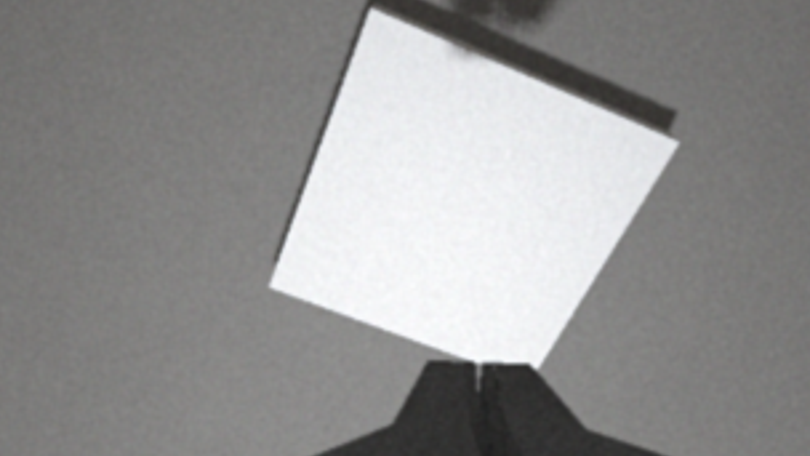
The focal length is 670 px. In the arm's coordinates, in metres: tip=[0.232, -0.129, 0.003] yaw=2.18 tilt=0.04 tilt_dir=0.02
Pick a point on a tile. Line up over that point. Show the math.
Tile: pixel (464, 196)
Where the gripper would land: (467, 216)
Gap right in the image: about -0.001 m
Gap up in the image: about 0.007 m
Image right, in the arm's axes = (cos(yaw), sin(yaw)) = (cos(2.18), sin(2.18)) = (-0.572, 0.820)
Image up, in the arm's axes = (-sin(yaw), cos(yaw)) = (-0.820, -0.572)
Move = gap right * image right + gap up * image up = -0.001 * (-0.572, 0.820) + 0.007 * (-0.820, -0.572) = (-0.005, -0.005) m
Goal = tip + move = (0.232, -0.129) + (-0.005, -0.005) = (0.227, -0.134) m
Length of the move = sqrt((-0.005)^2 + (-0.005)^2) = 0.007 m
Lined up before the move (within 0.02 m)? 0.007 < 0.02, so yes
